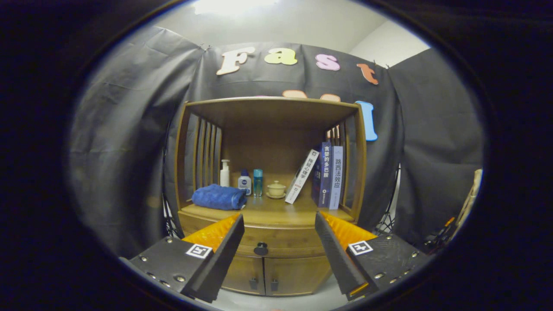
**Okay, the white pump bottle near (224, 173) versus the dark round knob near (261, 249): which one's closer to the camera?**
dark round knob

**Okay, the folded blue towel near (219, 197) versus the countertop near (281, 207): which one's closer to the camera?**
folded blue towel

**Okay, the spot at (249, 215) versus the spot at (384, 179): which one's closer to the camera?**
spot at (249, 215)

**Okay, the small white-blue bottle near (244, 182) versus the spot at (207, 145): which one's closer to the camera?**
spot at (207, 145)

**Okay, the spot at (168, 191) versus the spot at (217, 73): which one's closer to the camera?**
spot at (168, 191)

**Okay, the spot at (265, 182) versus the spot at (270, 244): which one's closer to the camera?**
spot at (270, 244)

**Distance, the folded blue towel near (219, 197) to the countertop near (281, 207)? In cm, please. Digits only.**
22.5

